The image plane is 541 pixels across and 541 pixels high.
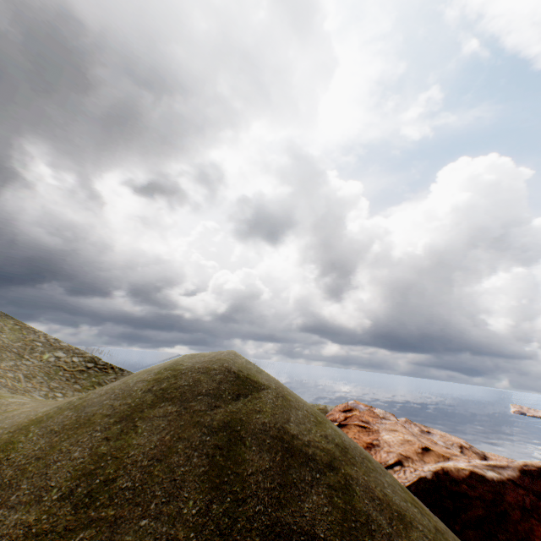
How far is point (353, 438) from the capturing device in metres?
17.5

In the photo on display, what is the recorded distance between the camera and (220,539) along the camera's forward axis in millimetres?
5289

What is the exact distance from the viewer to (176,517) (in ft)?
18.1

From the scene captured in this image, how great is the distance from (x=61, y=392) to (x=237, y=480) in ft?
89.3

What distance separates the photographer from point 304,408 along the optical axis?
9844 millimetres

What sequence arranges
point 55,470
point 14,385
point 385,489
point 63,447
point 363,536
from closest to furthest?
1. point 363,536
2. point 55,470
3. point 63,447
4. point 385,489
5. point 14,385

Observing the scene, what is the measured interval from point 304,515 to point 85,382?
102 feet

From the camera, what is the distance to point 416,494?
12.7 meters

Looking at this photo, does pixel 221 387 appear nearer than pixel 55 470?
No

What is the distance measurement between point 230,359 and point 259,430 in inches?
150

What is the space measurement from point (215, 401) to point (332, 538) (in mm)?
4492

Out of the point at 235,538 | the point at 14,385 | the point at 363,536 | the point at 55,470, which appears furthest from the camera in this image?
the point at 14,385

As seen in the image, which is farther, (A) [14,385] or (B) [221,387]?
(A) [14,385]

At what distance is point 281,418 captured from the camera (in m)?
8.53

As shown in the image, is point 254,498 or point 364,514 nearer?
point 254,498

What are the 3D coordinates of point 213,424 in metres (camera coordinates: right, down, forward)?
(-1.64, 4.42, 7.76)

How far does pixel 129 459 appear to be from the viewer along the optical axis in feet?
21.8

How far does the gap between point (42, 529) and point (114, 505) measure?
3.98 feet

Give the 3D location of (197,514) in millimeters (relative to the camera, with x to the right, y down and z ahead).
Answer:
(-1522, 5075, 5629)

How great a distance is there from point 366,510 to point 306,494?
160 cm

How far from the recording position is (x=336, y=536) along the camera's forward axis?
227 inches

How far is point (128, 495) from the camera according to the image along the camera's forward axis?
5.85 meters

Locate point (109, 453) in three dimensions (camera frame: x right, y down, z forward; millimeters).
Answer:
(-4051, 4604, 6805)
